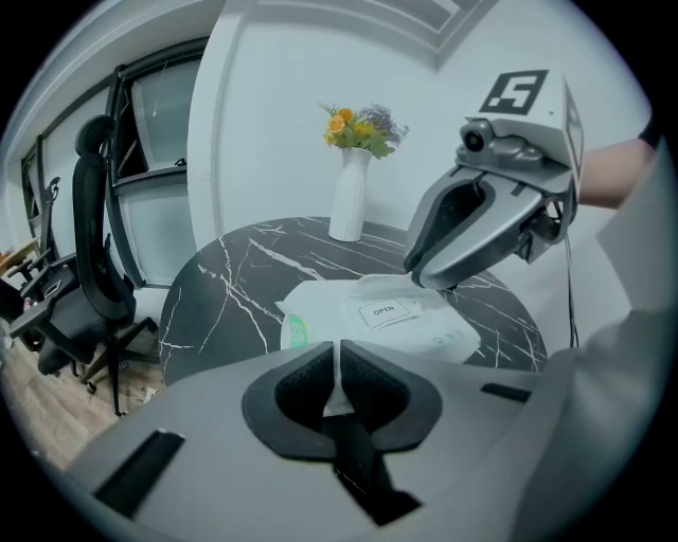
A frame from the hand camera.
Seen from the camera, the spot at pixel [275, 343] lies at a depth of 5.7 in.
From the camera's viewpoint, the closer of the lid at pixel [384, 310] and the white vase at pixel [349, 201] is the lid.
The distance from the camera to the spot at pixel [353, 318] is 5.0 in.
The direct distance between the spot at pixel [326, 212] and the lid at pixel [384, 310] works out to 25.2 in.
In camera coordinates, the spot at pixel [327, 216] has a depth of 27.9 in.
